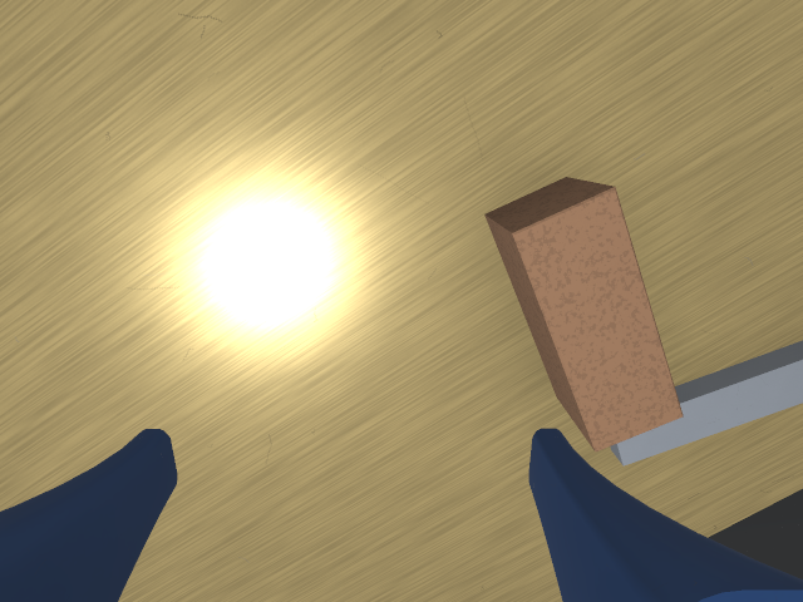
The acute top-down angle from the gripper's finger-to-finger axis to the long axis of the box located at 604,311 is 66 degrees.
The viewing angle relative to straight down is 19 degrees.
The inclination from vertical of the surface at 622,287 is 90 degrees.
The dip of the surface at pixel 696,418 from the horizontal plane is 0 degrees.
